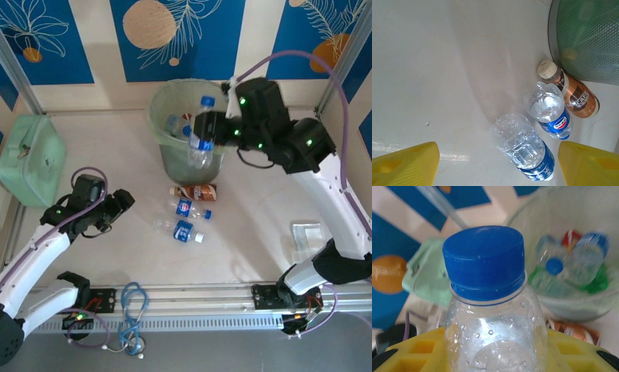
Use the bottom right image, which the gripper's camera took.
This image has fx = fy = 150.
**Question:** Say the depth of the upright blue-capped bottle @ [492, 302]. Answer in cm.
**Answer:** I'd estimate 6.3 centimeters.

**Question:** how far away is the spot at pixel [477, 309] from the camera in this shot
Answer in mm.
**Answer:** Looks like 64 millimeters.

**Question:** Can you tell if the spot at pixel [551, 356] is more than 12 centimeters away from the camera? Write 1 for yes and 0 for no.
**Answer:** 0

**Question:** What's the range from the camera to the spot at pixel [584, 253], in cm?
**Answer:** Its depth is about 30.2 centimeters.

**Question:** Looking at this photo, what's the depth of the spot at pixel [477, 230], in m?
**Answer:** About 0.070 meters.

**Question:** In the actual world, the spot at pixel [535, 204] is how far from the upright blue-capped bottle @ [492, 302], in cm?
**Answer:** Looks like 34.8 centimeters.

